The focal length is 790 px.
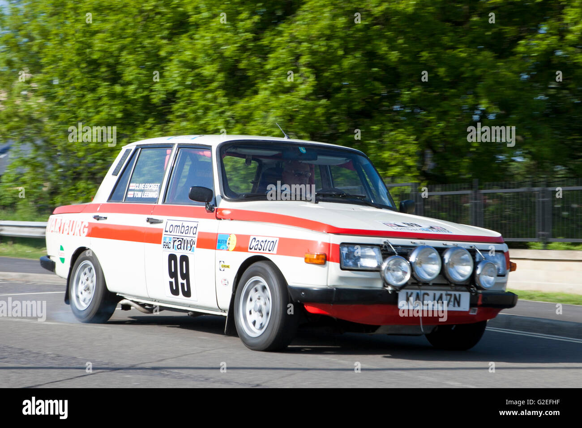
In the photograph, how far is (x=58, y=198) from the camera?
21453mm

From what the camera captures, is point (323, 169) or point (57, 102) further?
point (57, 102)

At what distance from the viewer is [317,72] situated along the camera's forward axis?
15992 mm

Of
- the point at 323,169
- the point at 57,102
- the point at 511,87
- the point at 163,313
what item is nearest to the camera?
the point at 323,169

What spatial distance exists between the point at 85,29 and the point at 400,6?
315 inches

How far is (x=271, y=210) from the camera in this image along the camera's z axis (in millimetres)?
6922

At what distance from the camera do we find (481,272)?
6.82 metres

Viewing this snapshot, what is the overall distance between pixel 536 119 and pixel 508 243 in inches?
114

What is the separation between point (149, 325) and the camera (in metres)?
9.05

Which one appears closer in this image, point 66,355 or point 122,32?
point 66,355

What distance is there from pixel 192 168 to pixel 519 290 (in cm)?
902

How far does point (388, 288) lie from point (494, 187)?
36.0ft

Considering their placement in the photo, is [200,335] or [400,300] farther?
[200,335]

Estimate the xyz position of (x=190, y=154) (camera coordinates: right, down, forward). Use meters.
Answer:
(-1.02, -0.61, 8.01)

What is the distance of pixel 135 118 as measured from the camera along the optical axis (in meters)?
18.8

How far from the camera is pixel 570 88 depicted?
17562 millimetres

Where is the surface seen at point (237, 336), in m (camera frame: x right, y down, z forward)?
(-0.54, 1.24, 7.99)

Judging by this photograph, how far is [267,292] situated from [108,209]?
2.85 m

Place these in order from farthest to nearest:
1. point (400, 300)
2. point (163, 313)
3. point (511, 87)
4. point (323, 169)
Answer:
1. point (511, 87)
2. point (163, 313)
3. point (323, 169)
4. point (400, 300)

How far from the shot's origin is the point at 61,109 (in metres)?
20.1

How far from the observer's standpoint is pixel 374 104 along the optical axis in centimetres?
1742

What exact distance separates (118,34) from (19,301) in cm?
952

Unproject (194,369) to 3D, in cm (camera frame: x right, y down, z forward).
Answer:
(-73, 118, 600)
